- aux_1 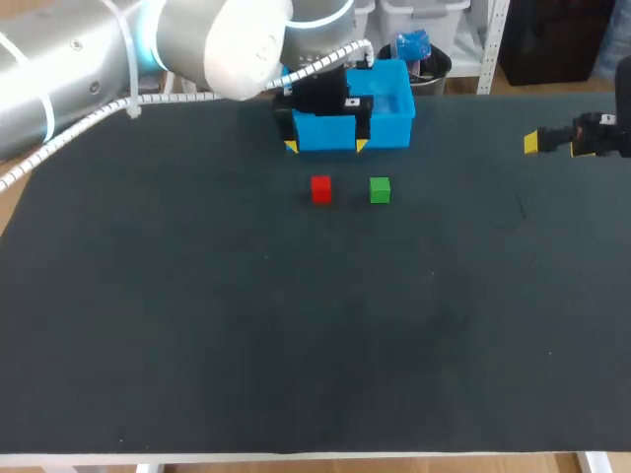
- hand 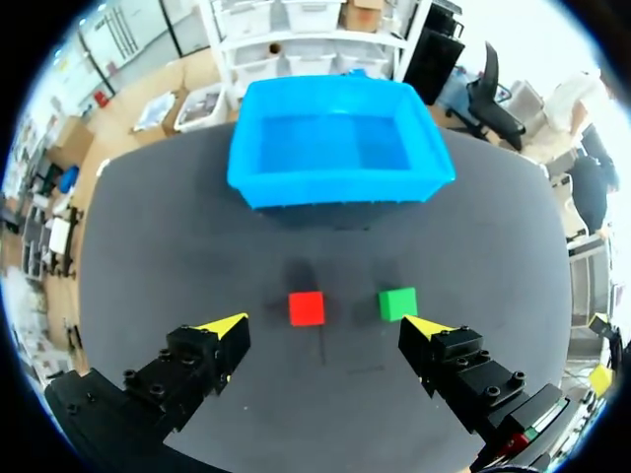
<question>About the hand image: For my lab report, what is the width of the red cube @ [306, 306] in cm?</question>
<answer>3.2 cm</answer>
